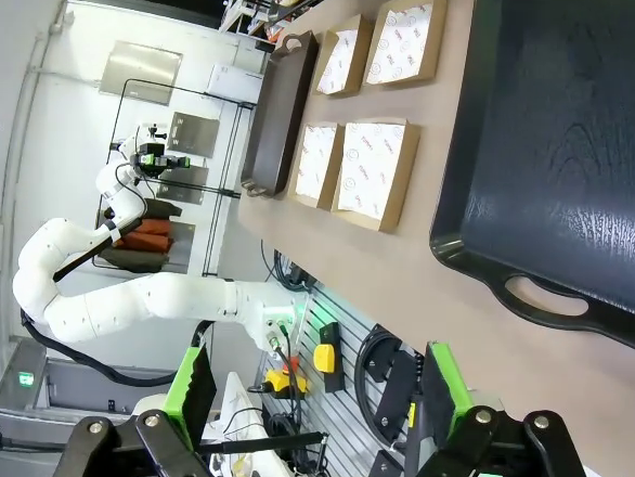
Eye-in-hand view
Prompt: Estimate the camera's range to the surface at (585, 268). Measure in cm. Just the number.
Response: 26.6

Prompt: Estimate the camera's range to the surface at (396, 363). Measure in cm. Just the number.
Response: 65.4

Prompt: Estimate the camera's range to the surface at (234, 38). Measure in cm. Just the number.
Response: 385.3

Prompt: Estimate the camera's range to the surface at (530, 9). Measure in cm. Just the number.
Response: 32.4

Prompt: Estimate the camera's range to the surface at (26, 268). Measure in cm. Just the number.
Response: 69.5

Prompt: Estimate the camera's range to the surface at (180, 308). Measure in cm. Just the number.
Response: 87.1

